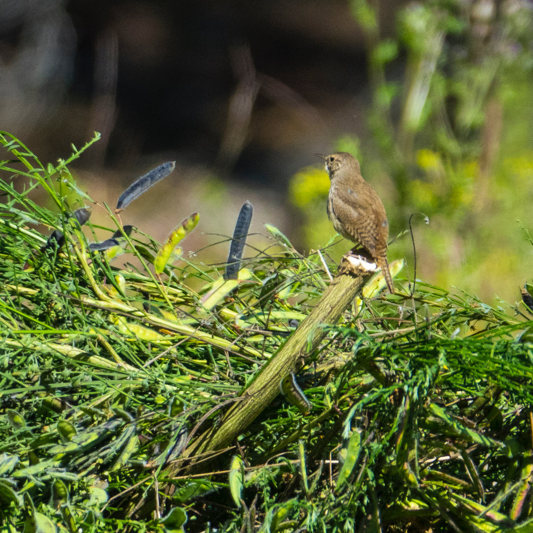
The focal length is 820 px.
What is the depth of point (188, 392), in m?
0.488
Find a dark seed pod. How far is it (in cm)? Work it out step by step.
Pixel: (239, 240)
Endpoints: (229, 279), (248, 201)
Apparent size = √((248 - 229)² + (279 - 201)²) = 80 px
True size ≈ 5.3 cm
Distance from the camera = focal length × true size / apparent size = 820 × 5.3 / 80 = 54.3 cm
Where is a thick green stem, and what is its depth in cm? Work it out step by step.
Pixel: (282, 362)
Endpoints: (191, 456), (359, 272)
Apparent size = √((359 - 191)² + (456 - 272)²) = 249 px
True size ≈ 14.1 cm
Distance from the camera = focal length × true size / apparent size = 820 × 14.1 / 249 = 46.4 cm
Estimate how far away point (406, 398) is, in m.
0.437
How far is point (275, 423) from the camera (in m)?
0.479
